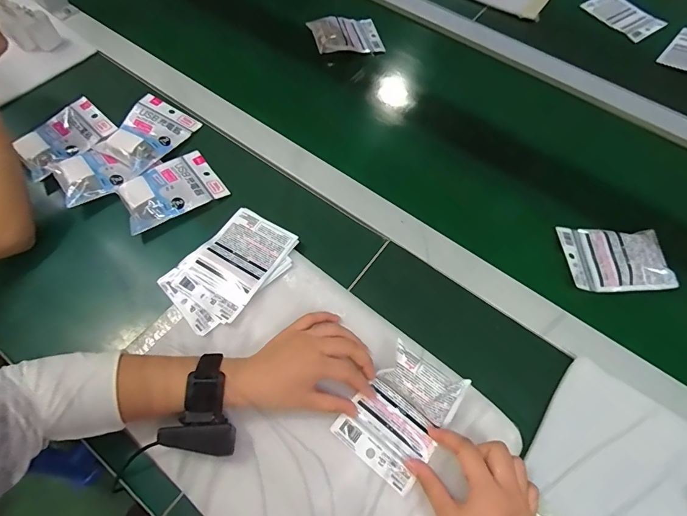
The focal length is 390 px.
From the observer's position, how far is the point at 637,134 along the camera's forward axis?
0.688 metres

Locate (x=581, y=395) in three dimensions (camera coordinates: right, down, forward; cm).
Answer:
(26.4, 15.2, 43.0)

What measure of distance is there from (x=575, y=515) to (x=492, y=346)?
174 mm

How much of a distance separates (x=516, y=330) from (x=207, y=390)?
1.140 feet

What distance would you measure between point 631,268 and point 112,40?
35.02 inches

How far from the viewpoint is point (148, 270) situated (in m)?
0.532

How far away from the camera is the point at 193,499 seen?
1.275ft

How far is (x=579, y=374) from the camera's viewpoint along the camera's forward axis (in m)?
0.437

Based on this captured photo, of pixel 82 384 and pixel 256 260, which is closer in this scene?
pixel 82 384

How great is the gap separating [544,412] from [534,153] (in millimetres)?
532

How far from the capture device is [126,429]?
0.386m

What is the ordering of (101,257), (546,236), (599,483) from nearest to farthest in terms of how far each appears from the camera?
(599,483) → (101,257) → (546,236)

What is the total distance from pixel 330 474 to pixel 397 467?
2.71 inches

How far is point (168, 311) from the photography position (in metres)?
0.466

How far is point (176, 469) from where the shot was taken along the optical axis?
393mm

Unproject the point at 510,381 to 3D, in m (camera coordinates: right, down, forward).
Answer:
(0.191, 0.141, 0.441)

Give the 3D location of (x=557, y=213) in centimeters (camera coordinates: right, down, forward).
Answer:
(30.8, -6.4, 55.6)

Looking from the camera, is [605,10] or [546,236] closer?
[546,236]

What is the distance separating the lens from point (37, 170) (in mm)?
537

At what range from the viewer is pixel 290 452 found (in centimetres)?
40.7

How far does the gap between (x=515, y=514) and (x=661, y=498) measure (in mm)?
163

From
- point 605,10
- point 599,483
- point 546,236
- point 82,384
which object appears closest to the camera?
point 82,384

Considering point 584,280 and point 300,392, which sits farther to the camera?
point 584,280
